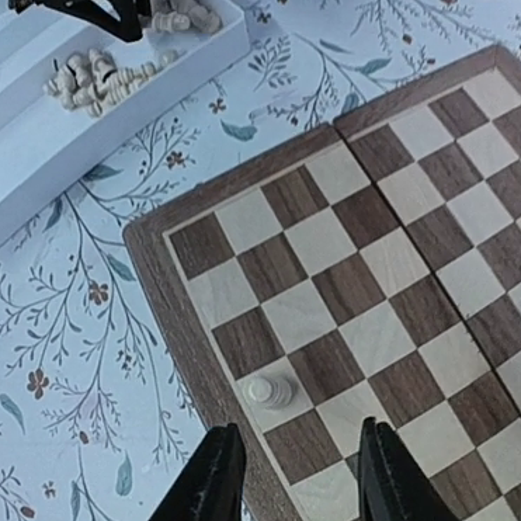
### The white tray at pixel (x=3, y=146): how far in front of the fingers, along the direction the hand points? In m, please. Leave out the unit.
0.266

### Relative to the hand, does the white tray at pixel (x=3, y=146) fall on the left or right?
left

